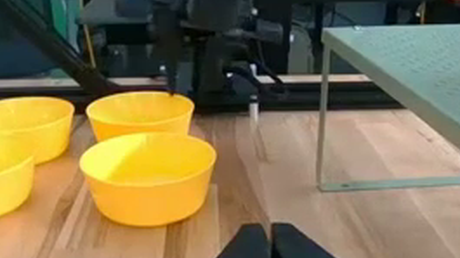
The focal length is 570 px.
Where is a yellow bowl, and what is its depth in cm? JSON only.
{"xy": [148, 168], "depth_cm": 54.4}
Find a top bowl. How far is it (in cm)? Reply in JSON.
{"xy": [160, 111], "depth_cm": 64.7}
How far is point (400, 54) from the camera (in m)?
0.386
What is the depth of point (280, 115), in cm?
74.2
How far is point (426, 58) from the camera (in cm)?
37.5
